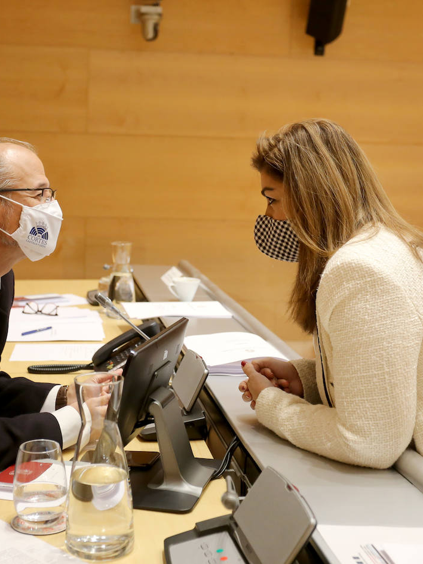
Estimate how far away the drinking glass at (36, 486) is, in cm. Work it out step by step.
Edge pixels: (42, 439), (37, 535)
True size ≈ 16.1 cm
Apparent size = √((42 - 37)² + (535 - 439)²) = 96 px
Focal length ≈ 670 px
Depth = focal length × true size / apparent size = 670 × 16.1 / 96 = 112.4 cm
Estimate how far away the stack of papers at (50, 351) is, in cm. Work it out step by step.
Edge pixels: (12, 352), (95, 352)
True size ≈ 26.6 cm
Apparent size = 95 - 12 = 83 px
Depth = focal length × true size / apparent size = 670 × 26.6 / 83 = 214.7 cm
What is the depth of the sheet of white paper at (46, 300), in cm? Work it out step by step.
Edge pixels: (13, 300), (86, 299)
True size ≈ 32.4 cm
Apparent size = √((86 - 13)² + (300 - 299)²) = 73 px
Depth = focal length × true size / apparent size = 670 × 32.4 / 73 = 297.4 cm
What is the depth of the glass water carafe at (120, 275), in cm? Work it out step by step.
Edge pixels: (121, 241), (116, 318)
True size ≈ 32.4 cm
Apparent size = √((121 - 116)² + (318 - 241)²) = 77 px
Depth = focal length × true size / apparent size = 670 × 32.4 / 77 = 281.9 cm
